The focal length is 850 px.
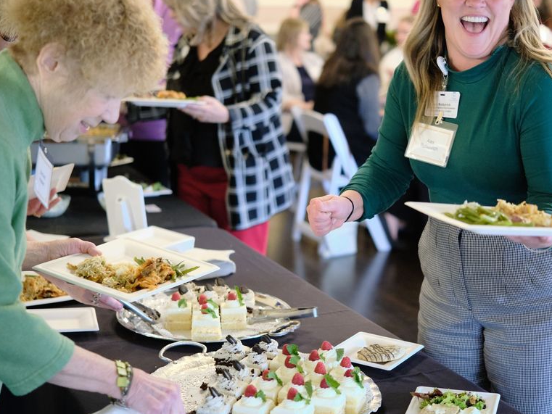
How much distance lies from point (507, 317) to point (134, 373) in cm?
81

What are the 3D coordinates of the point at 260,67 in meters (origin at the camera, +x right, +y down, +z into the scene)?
(-0.06, -0.51, 3.14)

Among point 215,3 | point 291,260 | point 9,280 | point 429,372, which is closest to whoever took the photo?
point 9,280

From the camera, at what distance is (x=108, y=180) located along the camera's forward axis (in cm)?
268

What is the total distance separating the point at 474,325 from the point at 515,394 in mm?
159

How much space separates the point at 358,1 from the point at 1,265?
25.1ft

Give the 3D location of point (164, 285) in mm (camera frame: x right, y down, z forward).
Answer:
(-234, 165, 1823)

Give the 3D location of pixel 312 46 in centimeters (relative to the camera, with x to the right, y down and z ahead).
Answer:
(39, -169, 888)

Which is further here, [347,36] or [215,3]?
[347,36]

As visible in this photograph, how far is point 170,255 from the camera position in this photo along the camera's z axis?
208cm

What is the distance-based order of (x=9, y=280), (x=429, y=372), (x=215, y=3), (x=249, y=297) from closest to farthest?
(x=9, y=280) < (x=429, y=372) < (x=249, y=297) < (x=215, y=3)

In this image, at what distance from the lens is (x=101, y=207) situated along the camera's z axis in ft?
10.4

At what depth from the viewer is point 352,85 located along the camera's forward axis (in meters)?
5.06

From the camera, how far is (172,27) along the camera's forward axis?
13.0 ft

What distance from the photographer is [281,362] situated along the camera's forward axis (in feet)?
5.42

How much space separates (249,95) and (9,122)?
2110 mm

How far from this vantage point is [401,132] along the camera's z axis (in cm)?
199

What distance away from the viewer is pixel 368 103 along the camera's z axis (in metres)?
5.07

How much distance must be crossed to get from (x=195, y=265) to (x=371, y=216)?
424 millimetres

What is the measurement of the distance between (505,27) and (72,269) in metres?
1.03

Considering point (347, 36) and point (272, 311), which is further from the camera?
point (347, 36)

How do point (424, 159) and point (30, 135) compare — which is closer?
point (30, 135)

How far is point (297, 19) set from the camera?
6.39m
